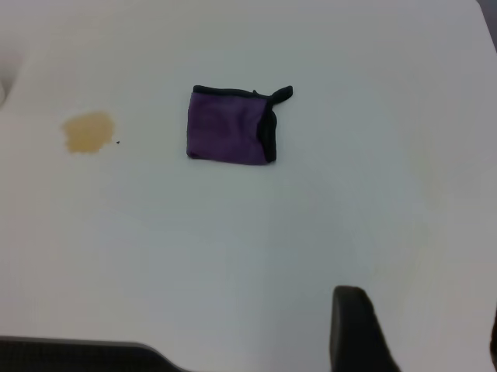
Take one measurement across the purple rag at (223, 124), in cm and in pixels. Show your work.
Real size ≈ 11.4 cm
Edge pixels: (187, 124), (276, 125)
Size in the image = √((276 - 187)² + (125 - 124)²) = 89 px
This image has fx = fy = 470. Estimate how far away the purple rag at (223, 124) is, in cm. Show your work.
Distance from the camera = focal length × real size / size in the image = 470 × 11.4 / 89 = 60.2 cm
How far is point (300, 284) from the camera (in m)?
0.506
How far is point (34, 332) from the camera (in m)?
0.476
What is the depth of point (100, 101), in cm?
63.1
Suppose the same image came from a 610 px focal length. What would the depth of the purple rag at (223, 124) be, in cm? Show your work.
Distance from the camera = focal length × real size / size in the image = 610 × 11.4 / 89 = 78.1 cm
